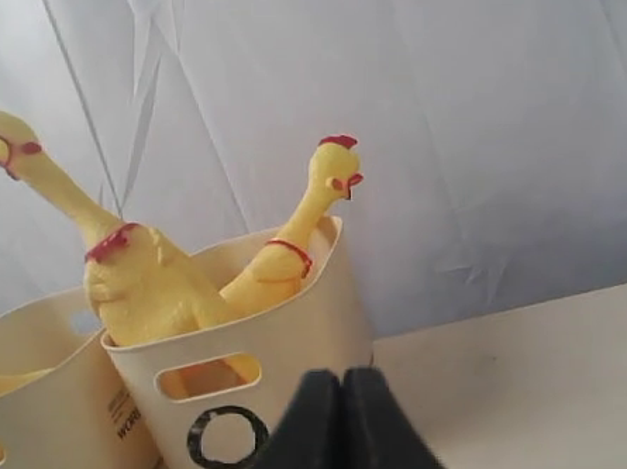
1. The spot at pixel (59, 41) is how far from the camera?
81.6cm
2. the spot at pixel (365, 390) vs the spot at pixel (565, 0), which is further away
the spot at pixel (565, 0)
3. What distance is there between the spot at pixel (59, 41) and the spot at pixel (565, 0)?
55.9cm
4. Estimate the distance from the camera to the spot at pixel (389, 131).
78.2cm
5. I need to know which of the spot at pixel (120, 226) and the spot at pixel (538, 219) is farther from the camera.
the spot at pixel (538, 219)
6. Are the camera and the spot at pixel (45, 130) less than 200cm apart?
yes
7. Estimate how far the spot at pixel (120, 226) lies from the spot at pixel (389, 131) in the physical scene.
34.7cm
